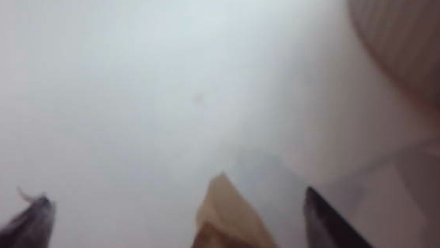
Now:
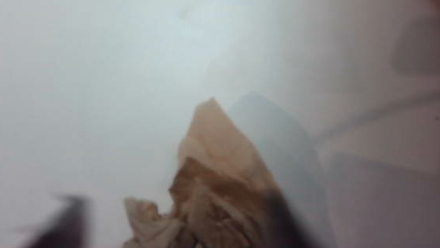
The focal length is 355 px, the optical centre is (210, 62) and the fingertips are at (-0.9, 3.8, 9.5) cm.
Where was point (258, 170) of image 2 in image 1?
[261, 233]
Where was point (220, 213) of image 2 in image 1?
out of view
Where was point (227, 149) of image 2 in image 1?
[236, 215]
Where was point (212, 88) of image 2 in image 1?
[221, 162]
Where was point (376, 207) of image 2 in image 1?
out of view
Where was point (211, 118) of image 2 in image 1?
[222, 189]
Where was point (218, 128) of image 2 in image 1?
[228, 197]
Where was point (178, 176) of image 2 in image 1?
[198, 237]
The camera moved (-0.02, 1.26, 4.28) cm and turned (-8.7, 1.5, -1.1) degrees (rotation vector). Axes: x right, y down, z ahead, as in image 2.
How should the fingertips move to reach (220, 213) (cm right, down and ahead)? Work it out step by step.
Match in image 1: out of view, so can't triangulate
Estimated depth ≈ 11.0 cm
Right of the camera = (x - centre x) * depth / focal length = (220 - 210) * 11.0 / 355 = 0.3 cm
Down from the camera = (y - centre y) * depth / focal length = (213 - 62) * 11.0 / 355 = 4.7 cm
From the fingertips = (right, down, depth) - fingertips = (0.3, 4.7, 11.0) - (-0.9, 3.8, 9.5) = (1.2, 0.9, 1.5) cm
Between the fingers? maybe
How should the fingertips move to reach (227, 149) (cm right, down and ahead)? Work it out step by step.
Match in image 1: (236, 215)
Lens distortion: small
With the camera's turn undone = (236, 215) rotated by (8.7, -1.5, 1.1) degrees = (223, 155)
Shift in y = 155 - 149 = 6 px, too small to triangulate
Estimated depth ≈ 11.9 cm
Right of the camera = (x - centre x) * depth / focal length = (227 - 210) * 11.9 / 355 = 0.6 cm
Down from the camera = (y - centre y) * depth / focal length = (149 - 62) * 11.9 / 355 = 2.9 cm
From the fingertips = (right, down, depth) - fingertips = (0.6, 2.9, 11.9) - (-0.9, 3.8, 9.5) = (1.5, -0.9, 2.4) cm
Between the fingers? no
